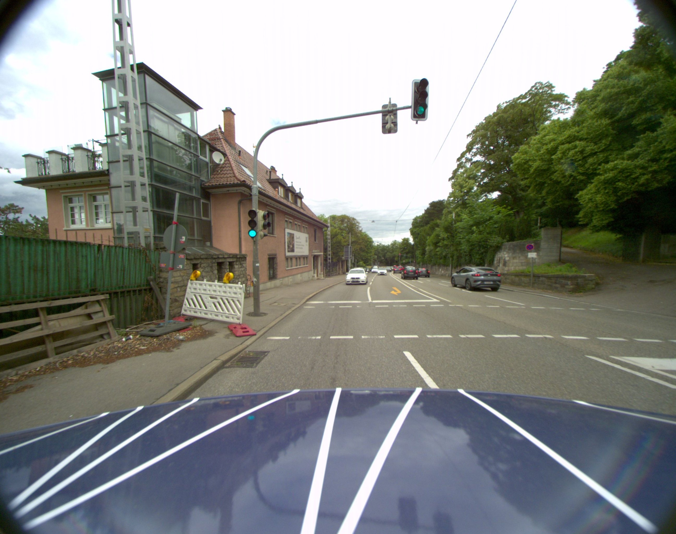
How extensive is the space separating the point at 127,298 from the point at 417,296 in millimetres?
11907

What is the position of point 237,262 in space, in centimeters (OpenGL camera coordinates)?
(-422, 28, -987)

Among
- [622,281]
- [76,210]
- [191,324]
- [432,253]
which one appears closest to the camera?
[191,324]

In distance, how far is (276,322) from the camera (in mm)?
7238

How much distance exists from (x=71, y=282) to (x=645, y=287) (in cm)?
2063

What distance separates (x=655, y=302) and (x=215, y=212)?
20010 mm

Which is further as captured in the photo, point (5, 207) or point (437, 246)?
point (437, 246)

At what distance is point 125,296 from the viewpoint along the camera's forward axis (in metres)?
5.08

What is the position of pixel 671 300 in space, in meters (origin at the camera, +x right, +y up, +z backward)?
(13.33, -1.25, -9.54)

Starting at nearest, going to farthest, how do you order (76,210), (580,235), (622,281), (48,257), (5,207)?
(48,257), (76,210), (622,281), (5,207), (580,235)

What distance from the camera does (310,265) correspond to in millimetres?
24375

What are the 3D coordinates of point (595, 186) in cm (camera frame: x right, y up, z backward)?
(1427, 461, -1323)

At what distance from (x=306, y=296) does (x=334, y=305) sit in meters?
2.89

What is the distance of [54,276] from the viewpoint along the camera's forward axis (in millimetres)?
3837

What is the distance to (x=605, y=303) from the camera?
10409 millimetres

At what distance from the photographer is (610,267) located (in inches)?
584

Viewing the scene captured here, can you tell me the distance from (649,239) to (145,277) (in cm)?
2569

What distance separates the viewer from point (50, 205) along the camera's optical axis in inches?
448

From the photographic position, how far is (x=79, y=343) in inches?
162

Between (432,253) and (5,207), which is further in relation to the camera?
(432,253)

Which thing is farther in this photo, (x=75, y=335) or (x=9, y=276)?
(x=75, y=335)

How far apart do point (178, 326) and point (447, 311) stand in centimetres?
826

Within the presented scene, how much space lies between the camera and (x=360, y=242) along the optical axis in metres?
54.3
